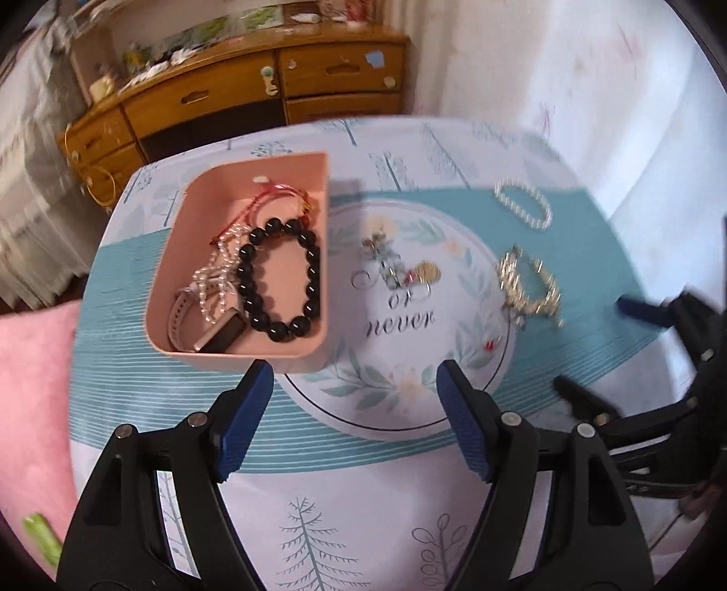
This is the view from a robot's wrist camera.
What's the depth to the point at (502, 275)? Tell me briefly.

Depth: 215 millimetres.

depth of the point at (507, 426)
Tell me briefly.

Close to 67 millimetres.

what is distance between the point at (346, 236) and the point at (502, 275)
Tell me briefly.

Somewhere around 139 millimetres.

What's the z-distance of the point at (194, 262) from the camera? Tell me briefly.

Roughly 206 millimetres.

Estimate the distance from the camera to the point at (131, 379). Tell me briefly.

Somewhere near 166 millimetres.

